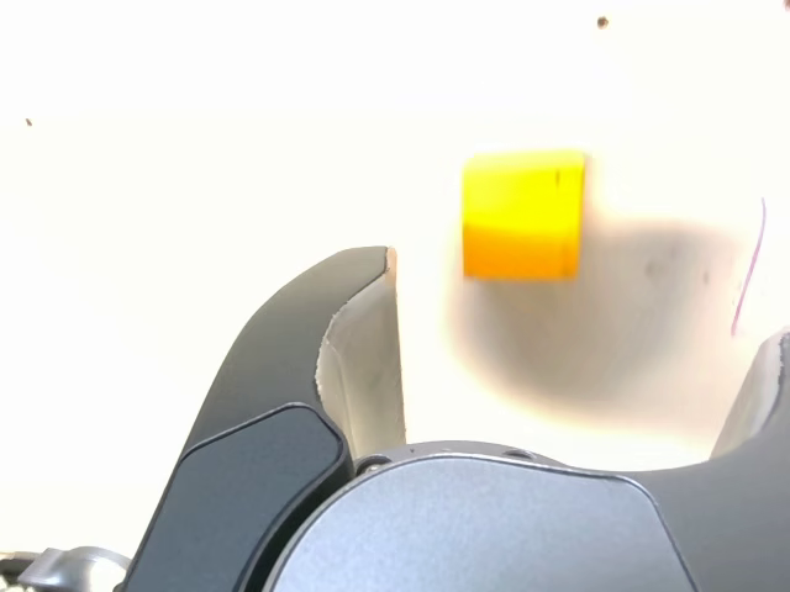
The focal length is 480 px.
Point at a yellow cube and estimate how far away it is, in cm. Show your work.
Pixel: (522, 196)
Edge pixels: (463, 215), (580, 215)
Size in pixels = 580 - 463 = 117 px
Real size ≈ 3.9 cm
Distance from the camera = focal length * real size / size in pixels = 480 * 3.9 / 117 = 16.0 cm
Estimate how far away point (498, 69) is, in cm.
18.1
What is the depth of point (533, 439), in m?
0.249
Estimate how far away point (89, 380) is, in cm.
30.8
